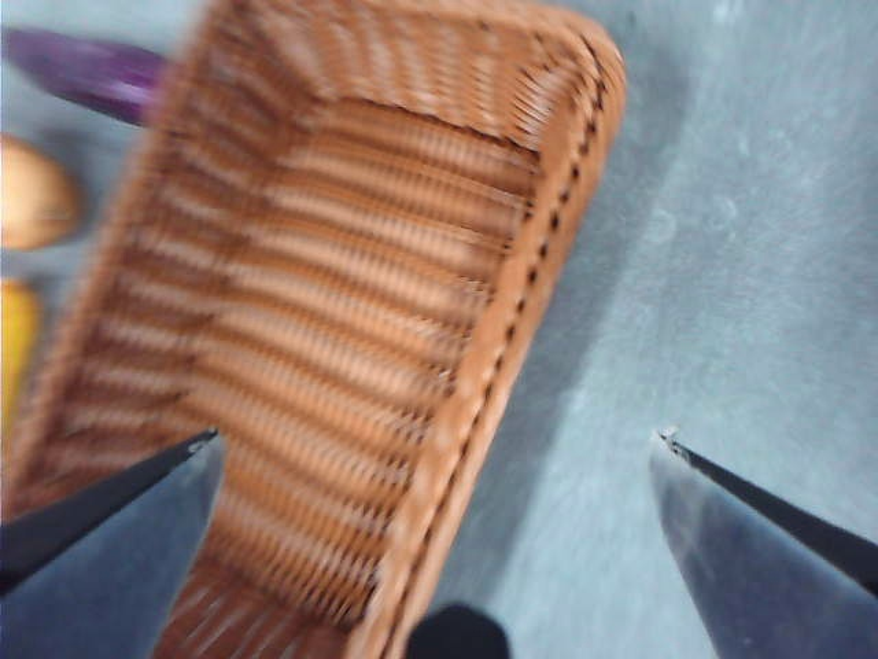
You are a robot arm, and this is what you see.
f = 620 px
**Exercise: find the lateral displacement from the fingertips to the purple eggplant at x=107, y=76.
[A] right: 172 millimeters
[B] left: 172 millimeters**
B

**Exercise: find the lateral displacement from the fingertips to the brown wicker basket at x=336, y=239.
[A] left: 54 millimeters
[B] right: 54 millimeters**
A

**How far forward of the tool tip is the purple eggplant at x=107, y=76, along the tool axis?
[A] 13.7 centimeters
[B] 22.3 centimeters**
B

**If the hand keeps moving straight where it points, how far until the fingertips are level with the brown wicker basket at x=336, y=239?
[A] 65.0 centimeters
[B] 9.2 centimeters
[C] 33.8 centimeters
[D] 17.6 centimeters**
D

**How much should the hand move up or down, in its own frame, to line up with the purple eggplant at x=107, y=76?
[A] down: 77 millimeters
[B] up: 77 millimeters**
B

